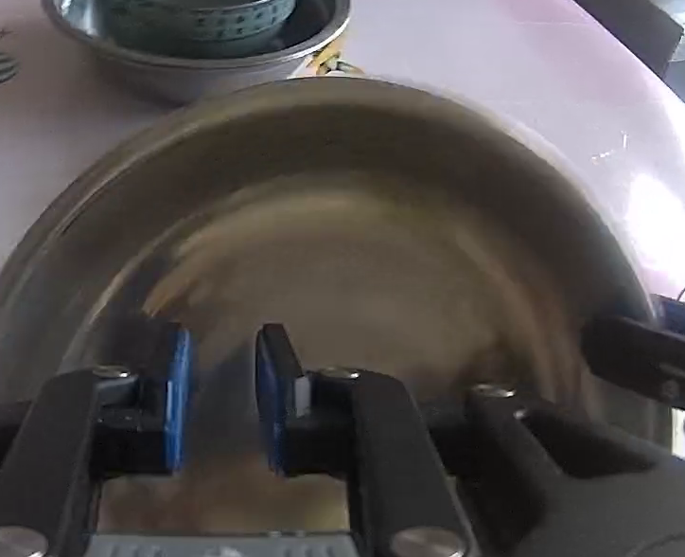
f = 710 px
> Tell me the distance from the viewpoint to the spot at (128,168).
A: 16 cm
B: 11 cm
A: 16 cm
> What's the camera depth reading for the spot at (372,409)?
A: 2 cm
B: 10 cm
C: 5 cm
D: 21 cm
B: 10 cm
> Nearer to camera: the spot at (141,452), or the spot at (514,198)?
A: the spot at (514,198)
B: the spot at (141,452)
B: the spot at (141,452)
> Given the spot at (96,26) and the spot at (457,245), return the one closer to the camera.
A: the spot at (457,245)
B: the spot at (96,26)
A: the spot at (457,245)
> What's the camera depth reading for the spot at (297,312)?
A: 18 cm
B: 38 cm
A: 18 cm
